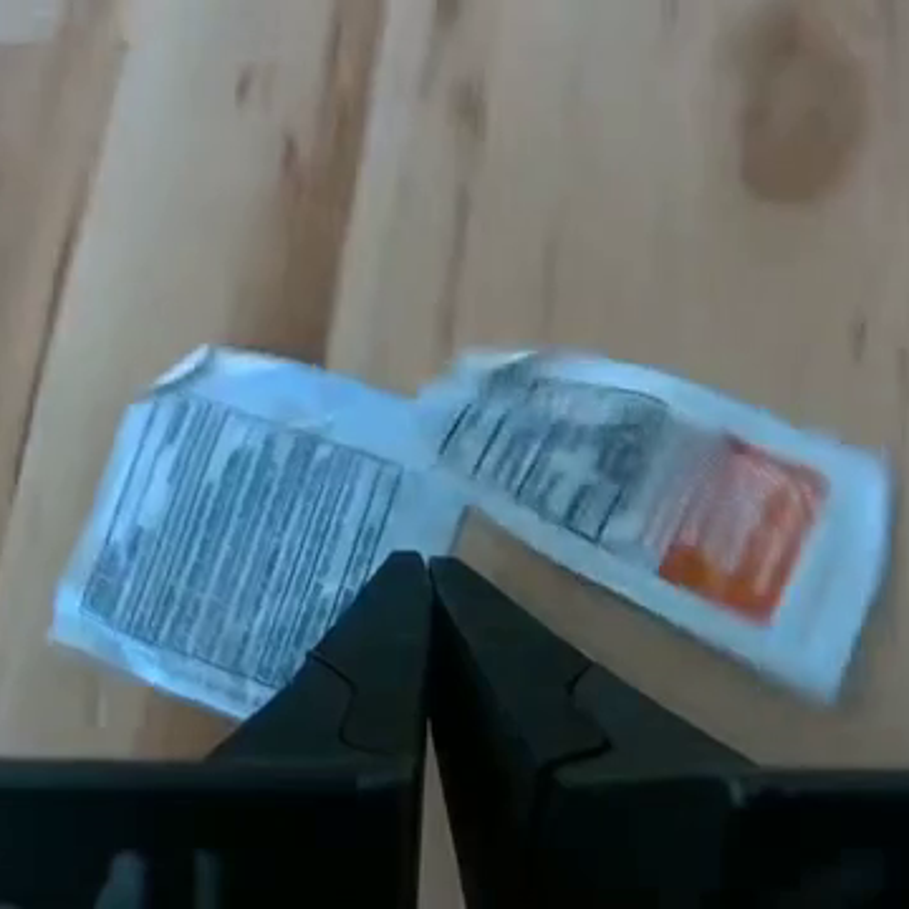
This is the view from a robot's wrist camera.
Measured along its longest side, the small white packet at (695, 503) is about 6.3 cm.
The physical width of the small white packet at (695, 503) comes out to 3.0 cm.
